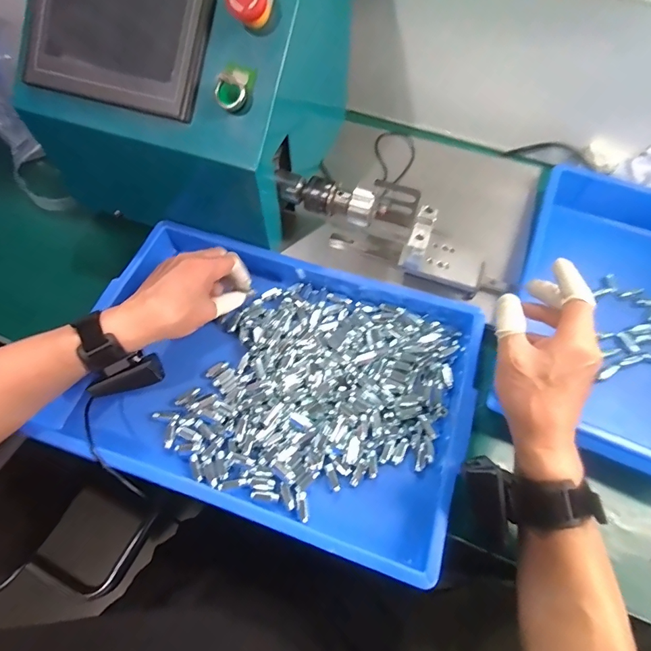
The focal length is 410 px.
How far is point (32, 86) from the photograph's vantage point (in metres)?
0.439

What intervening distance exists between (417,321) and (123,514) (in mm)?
973

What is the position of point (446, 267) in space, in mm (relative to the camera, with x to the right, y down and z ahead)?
(141, -67, 478)

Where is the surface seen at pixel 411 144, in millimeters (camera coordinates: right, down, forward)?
(129, -271, 612)

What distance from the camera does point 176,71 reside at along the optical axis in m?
0.401

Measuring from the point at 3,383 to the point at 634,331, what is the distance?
0.673 metres

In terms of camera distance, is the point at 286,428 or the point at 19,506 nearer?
the point at 286,428

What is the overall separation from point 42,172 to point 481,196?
679 millimetres

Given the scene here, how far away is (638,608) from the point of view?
373 millimetres

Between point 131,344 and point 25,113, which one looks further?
point 25,113

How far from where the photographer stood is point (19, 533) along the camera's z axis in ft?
2.207

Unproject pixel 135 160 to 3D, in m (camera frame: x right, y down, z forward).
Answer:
(-0.236, -0.205, 0.508)

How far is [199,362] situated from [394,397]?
228 millimetres

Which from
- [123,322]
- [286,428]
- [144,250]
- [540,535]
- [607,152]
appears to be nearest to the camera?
[540,535]

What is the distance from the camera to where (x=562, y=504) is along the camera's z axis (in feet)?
1.024

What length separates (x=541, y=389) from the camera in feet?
1.067

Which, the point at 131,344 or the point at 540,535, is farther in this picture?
the point at 131,344

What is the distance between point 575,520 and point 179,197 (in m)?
0.559

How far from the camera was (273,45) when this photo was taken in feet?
1.288

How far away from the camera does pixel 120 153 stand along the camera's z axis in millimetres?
500

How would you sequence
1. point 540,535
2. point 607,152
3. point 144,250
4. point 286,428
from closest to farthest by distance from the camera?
point 540,535
point 286,428
point 144,250
point 607,152

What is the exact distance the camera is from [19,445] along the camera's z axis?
0.554m

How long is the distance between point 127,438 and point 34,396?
10.0cm
